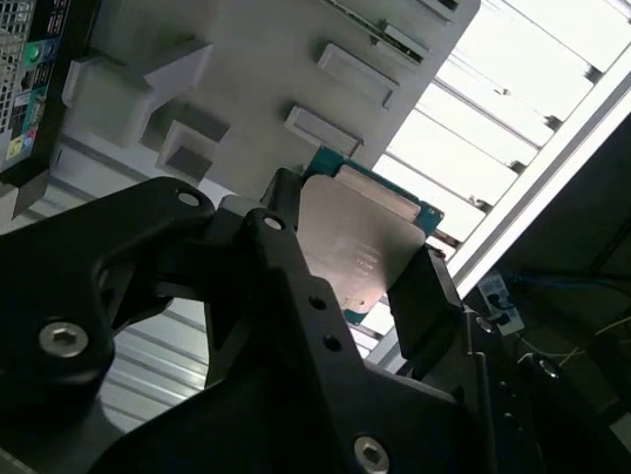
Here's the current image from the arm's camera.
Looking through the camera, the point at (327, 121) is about 33.5 cm away.
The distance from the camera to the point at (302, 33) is 31.4 cm.
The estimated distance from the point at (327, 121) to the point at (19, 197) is 22.5 cm.
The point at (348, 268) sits 14.9 cm from the camera.
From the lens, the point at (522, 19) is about 31.0 cm away.
